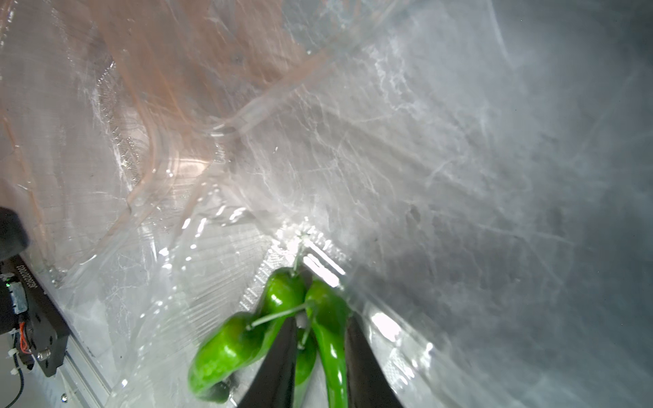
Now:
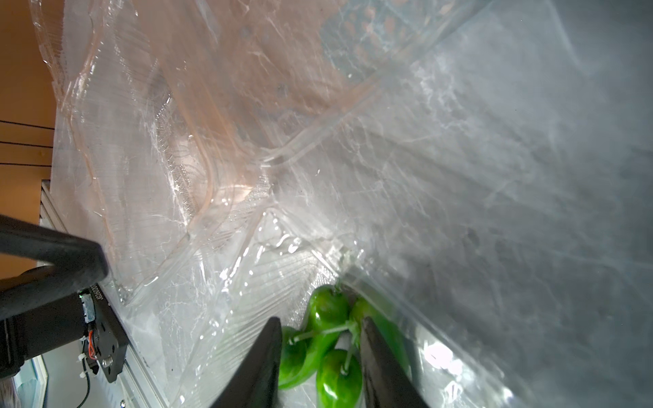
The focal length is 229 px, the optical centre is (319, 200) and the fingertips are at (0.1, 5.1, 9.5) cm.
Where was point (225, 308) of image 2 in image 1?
[168, 284]
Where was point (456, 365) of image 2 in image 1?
[397, 331]
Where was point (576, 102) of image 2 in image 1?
[503, 92]
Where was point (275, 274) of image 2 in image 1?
[224, 249]
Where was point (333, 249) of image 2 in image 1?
[284, 225]
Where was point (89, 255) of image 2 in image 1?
[2, 225]
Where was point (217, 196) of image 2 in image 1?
[160, 166]
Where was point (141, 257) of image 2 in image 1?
[81, 236]
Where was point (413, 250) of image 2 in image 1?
[363, 225]
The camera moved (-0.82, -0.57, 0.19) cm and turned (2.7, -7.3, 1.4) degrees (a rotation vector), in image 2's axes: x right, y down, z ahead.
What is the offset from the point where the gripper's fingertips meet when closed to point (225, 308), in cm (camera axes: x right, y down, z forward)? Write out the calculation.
In image 1: (168, 284)
Lens distortion: small, but non-square pixels can throw off triangulation
Estimated depth ≈ 18.7 cm
Right of the camera ≈ -7.7 cm
Down from the camera ≈ 8.2 cm
From the fingertips = (right, down, depth) − fingertips = (-7.7, 8.2, 18.7) − (0.1, 5.1, 9.5) = (-7.8, 3.1, 9.2) cm
Would closing now pinch that exact spot? no
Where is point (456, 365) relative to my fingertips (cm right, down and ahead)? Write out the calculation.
In image 1: (397, 331)
Lens distortion: small, but non-square pixels can throw off triangulation
Estimated depth ≈ 10.6 cm
Right of the camera ≈ 6.4 cm
Down from the camera ≈ 7.2 cm
From the fingertips = (right, down, depth) − fingertips = (6.4, 7.2, 10.6) − (0.1, 5.1, 9.5) = (6.3, 2.1, 1.1) cm
Would closing now pinch that exact spot? no
